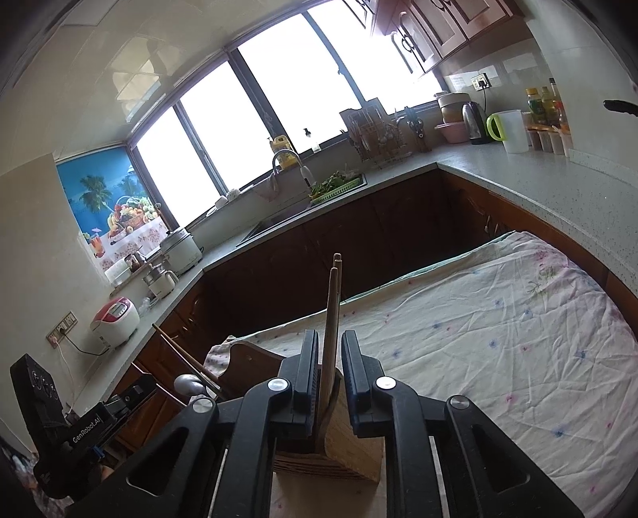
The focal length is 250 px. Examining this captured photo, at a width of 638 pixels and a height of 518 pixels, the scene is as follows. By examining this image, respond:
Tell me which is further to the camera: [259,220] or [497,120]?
[259,220]

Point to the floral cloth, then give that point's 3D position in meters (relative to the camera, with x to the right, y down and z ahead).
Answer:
(498, 338), at (0.228, 0.087, 0.254)

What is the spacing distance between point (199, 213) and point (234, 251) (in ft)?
3.459

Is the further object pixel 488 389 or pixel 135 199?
pixel 135 199

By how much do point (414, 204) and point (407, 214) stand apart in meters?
0.058

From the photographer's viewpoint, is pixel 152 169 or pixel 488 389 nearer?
pixel 488 389

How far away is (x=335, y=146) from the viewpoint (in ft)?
4.779

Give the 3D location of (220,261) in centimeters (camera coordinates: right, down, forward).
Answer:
(-60.6, -6.3, 134.4)

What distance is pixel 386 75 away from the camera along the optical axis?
4.331ft

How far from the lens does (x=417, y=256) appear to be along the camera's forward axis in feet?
3.951

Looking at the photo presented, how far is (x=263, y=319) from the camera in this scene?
1.531 m

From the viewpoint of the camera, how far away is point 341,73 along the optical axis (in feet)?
4.430

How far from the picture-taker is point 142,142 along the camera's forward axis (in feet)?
5.444

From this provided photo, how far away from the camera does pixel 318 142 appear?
5.242 ft

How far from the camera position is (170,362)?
3.152 ft

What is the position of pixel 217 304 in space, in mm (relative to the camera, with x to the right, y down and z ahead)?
(-665, 196, 1417)

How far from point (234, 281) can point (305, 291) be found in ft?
1.423
